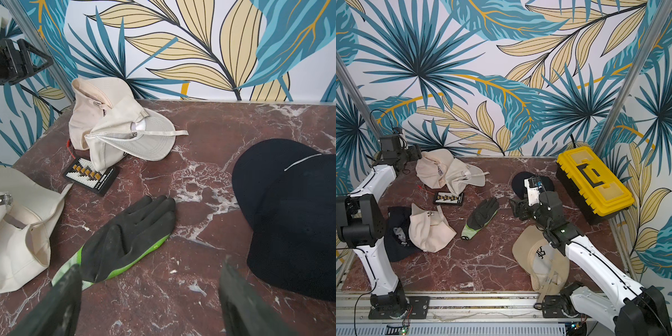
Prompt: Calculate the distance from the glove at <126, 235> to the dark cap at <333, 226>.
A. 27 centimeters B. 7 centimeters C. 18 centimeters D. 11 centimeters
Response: A.

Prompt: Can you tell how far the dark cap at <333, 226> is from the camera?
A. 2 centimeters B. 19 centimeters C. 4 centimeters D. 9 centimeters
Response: B.

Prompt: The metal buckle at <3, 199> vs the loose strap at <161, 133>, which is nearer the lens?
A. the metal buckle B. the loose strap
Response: A.

